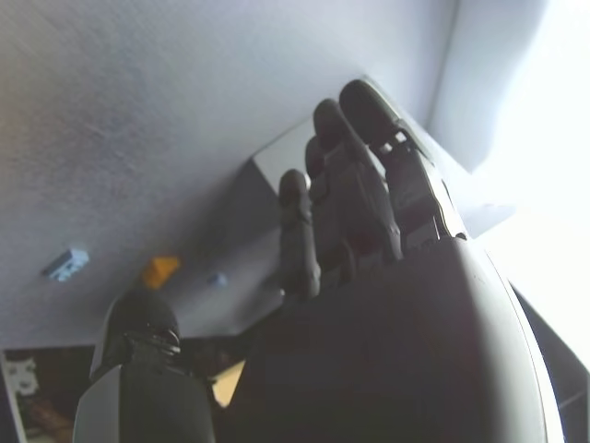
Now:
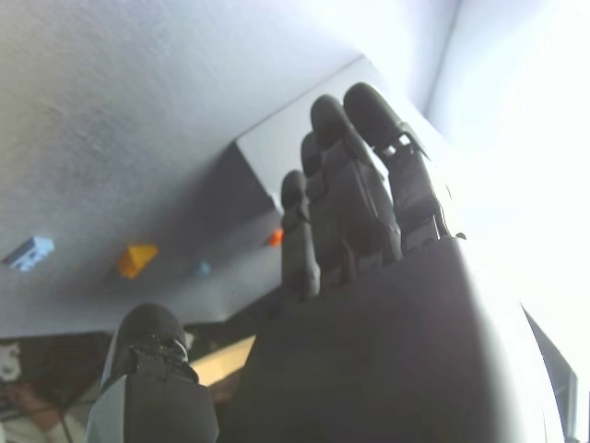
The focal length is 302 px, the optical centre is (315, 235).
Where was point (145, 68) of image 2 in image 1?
[175, 96]
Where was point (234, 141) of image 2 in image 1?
[251, 158]
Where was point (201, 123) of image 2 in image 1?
[222, 142]
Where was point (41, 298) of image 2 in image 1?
[72, 308]
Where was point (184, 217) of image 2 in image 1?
[205, 229]
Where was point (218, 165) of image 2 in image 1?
[237, 180]
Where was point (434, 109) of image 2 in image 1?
[436, 123]
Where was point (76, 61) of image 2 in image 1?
[117, 91]
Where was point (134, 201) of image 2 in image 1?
[160, 215]
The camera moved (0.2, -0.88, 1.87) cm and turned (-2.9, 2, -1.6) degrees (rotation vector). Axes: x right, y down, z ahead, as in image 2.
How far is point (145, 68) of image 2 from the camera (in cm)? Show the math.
In image 1: (175, 96)
Lens distortion: small
Without the rotation = (175, 96) rotated by (2.9, -2, 1.6) degrees = (163, 70)
Disparity in x = 163 - 145 = 18 px
Pixels from centre = 163 - 315 = -152 px
Depth = (focal length * move right - pixels from centre * move ahead) / disparity = (302 * 0.2 - (-152) * 1.87) / 18 = (60.4 - (-284.24)) / 18 = 344.64 / 18 = 19.1 cm
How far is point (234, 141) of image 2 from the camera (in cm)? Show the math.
In image 1: (251, 158)
Lens distortion: small
Without the rotation = (251, 158) rotated by (2.9, -2, 1.6) degrees = (241, 139)
Disparity in x = 241 - 234 = 7 px, too small to triangulate
Depth ≈ 27.7 cm
